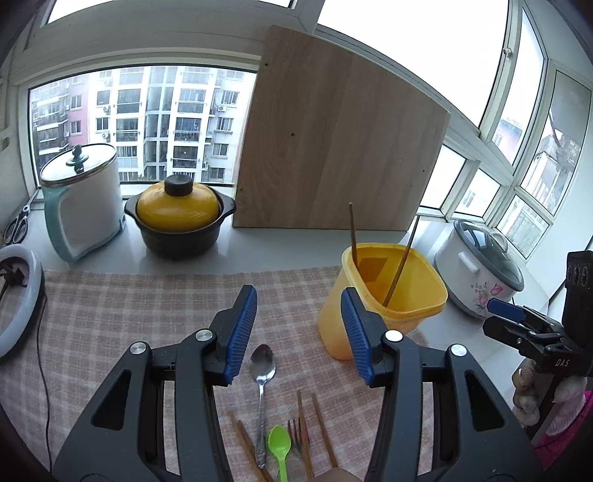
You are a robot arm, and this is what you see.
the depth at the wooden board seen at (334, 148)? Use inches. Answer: The camera is 17.7 inches from the wooden board seen at (334, 148).
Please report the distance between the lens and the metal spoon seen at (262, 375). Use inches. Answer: Maybe 9.6 inches.
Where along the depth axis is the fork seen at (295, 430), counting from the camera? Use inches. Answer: It's roughly 7.5 inches from the lens.
